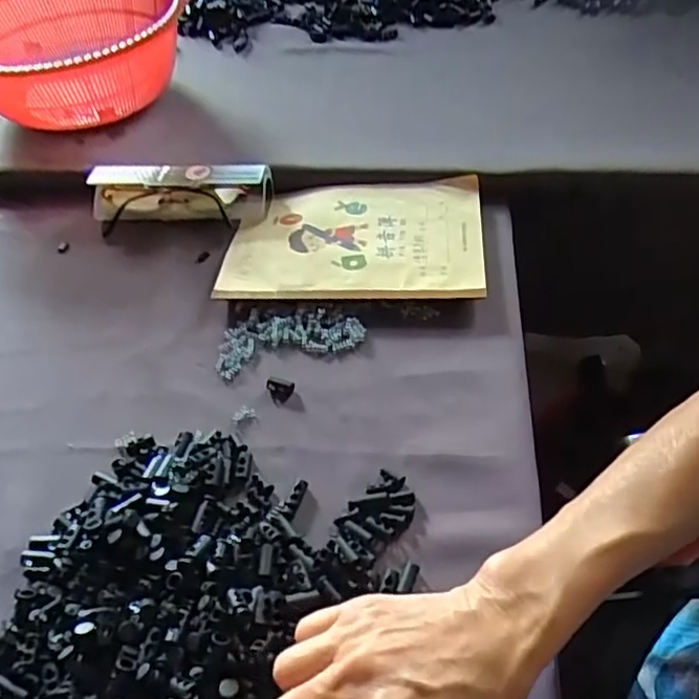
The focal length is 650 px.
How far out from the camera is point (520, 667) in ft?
0.882

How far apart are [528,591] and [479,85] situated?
26.82 inches

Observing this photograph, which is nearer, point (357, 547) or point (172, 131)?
point (357, 547)

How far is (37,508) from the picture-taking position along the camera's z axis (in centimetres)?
41.7

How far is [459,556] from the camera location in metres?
0.370

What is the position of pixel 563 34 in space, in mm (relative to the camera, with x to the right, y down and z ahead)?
(257, -378, 771)

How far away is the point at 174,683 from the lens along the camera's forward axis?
32.4 cm

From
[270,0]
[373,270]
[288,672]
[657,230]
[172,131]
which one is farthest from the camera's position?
[270,0]

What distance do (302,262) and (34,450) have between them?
0.761 feet

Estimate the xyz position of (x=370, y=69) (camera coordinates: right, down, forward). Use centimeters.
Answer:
(2.6, -31.9, 75.4)

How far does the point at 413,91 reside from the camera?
79.3 centimetres

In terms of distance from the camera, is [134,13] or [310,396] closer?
[310,396]

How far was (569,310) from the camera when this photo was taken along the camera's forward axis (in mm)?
681

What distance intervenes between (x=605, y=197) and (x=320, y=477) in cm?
35.8

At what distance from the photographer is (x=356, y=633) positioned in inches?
11.22

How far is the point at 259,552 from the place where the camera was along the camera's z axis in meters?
0.375

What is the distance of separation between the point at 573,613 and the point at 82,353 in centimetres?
38.6

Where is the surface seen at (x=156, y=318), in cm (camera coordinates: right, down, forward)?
(-14.8, -2.4, 52.1)

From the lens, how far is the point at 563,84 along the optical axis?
80.9 cm

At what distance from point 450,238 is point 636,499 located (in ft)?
0.927

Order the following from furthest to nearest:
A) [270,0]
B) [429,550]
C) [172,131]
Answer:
[270,0]
[172,131]
[429,550]

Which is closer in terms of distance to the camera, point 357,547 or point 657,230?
point 357,547

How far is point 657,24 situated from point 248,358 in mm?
681
